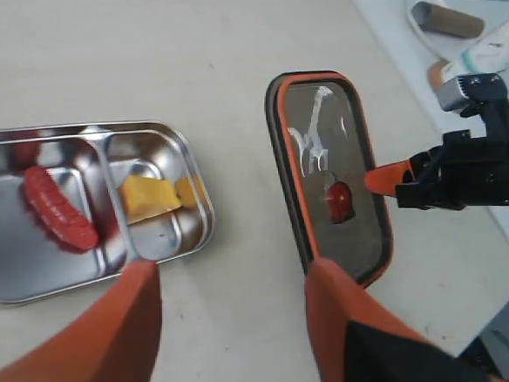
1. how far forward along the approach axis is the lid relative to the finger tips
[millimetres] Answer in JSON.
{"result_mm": 312}
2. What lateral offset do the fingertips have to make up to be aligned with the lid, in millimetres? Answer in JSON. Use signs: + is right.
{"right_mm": 89}
